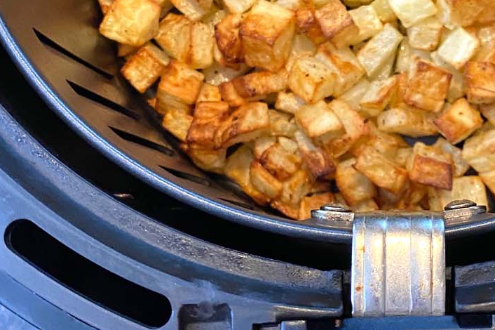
I'd like the distance from the camera to the basket vent slot at (86, 276). [cm] Return JSON. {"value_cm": 29}
Say which is more distant from the camera: pixel (426, 95) or pixel (13, 272). Return JSON. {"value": "pixel (426, 95)"}
Straight-line distance, the basket vent slot at (86, 276) to pixel (13, 272)? [cm] Return JSON. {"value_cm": 2}
